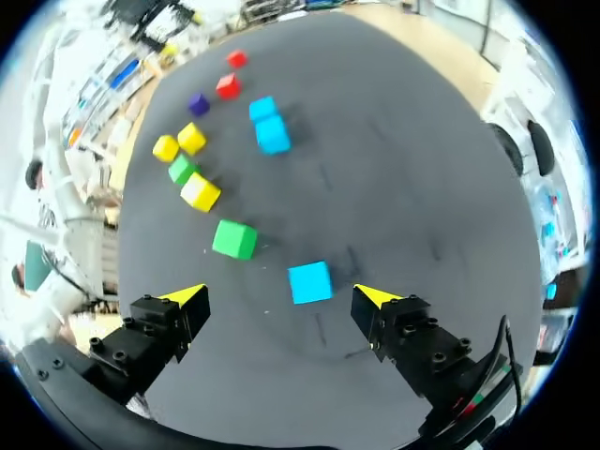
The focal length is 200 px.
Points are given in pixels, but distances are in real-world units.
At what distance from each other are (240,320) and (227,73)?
18.00 inches

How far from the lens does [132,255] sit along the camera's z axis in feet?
0.830

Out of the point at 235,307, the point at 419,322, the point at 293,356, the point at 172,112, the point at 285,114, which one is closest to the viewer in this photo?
the point at 419,322

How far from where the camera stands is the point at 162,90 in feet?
1.422

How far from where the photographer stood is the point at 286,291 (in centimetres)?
17.8

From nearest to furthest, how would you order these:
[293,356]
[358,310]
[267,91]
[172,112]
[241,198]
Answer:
[358,310] < [293,356] < [241,198] < [267,91] < [172,112]

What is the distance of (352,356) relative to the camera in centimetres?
14.3

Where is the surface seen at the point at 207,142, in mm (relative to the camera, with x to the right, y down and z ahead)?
(-121, -115, 268)

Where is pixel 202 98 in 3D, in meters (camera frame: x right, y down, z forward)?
(-0.150, -0.213, 0.282)

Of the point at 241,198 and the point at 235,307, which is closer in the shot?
the point at 235,307

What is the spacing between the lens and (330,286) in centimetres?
14.4

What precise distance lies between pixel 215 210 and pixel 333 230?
13.7 centimetres

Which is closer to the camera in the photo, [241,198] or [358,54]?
[241,198]

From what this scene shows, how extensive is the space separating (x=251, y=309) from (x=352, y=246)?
11.6cm

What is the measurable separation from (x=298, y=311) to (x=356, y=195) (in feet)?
0.408

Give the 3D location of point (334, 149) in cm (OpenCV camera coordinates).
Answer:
(5.2, -7.7, 20.7)

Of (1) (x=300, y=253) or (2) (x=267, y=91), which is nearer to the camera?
(1) (x=300, y=253)

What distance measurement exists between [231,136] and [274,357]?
0.281m

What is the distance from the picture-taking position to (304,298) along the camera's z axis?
0.474 ft

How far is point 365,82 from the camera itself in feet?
0.744

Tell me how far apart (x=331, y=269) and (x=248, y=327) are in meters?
0.101

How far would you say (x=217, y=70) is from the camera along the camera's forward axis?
1.175 feet

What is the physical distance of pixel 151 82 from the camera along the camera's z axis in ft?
7.179
